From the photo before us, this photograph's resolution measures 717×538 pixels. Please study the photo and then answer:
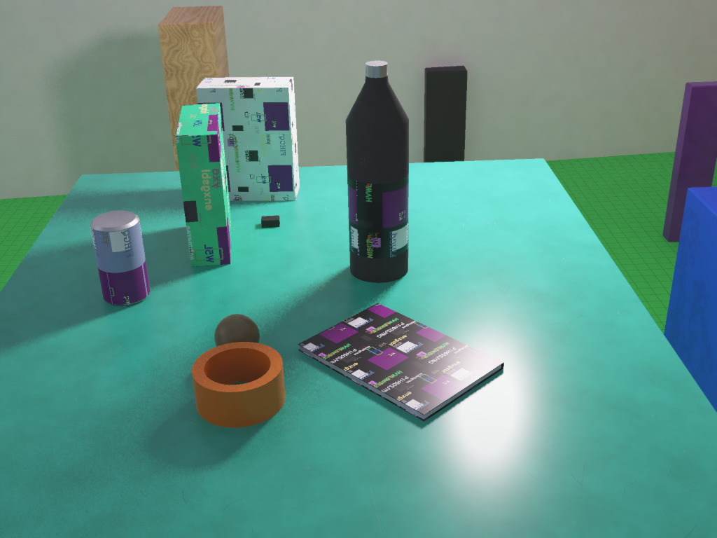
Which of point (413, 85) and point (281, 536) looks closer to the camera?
point (281, 536)

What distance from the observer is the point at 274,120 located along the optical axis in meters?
1.474

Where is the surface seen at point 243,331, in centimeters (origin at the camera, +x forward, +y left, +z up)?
(105.1, 14.1, -7.7)

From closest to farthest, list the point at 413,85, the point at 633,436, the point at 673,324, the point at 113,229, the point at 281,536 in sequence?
the point at 281,536 < the point at 633,436 < the point at 113,229 < the point at 673,324 < the point at 413,85

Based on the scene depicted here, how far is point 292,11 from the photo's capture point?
3680mm

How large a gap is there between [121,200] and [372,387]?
29.77 inches

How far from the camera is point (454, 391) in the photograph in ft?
3.255

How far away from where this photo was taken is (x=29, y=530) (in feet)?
2.697

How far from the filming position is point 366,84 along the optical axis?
1.157 m

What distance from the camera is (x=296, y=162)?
5.099 feet

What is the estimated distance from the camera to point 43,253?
1370mm

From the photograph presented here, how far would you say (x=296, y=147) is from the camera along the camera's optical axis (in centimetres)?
155.4

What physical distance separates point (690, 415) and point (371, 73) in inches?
22.98

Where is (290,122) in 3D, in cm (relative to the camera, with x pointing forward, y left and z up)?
(147.4, 11.7, 25.2)

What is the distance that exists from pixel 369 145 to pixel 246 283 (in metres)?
0.280

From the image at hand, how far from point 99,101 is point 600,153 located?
236.0 cm

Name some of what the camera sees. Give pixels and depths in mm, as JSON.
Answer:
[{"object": "box", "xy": [257, 135], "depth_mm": 1488}, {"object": "can", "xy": [120, 258], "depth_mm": 1172}]

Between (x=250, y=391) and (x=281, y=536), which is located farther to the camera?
(x=250, y=391)
